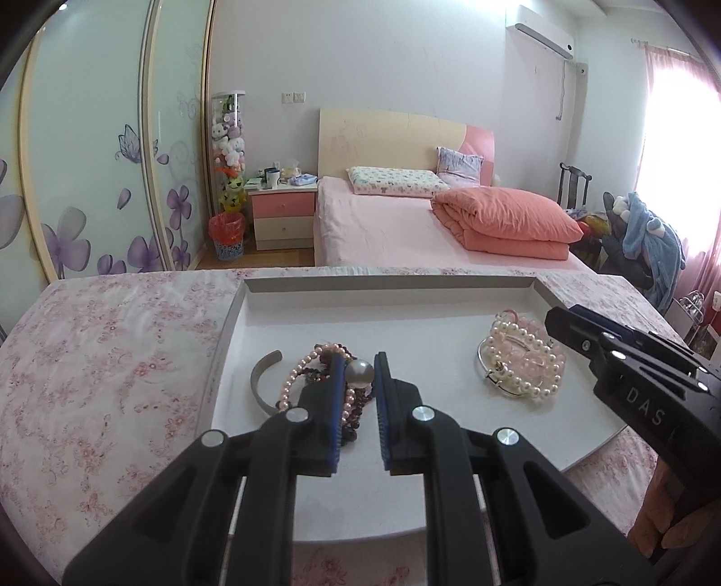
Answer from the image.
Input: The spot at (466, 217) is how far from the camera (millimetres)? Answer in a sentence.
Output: From the lens, the spot at (466, 217) is about 1134 mm away.
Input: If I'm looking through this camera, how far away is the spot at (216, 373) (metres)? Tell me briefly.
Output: The spot at (216, 373) is at a depth of 0.157 m.
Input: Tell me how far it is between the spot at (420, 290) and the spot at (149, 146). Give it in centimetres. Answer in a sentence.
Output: A straight line from the spot at (420, 290) to the spot at (149, 146) would be 145.0 cm long.
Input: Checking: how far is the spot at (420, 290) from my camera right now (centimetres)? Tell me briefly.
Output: The spot at (420, 290) sits 26.8 cm from the camera.
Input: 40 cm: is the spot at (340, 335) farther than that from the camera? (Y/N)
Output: N.
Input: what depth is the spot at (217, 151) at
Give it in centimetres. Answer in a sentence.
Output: In camera coordinates, the spot at (217, 151) has a depth of 157.4 cm.
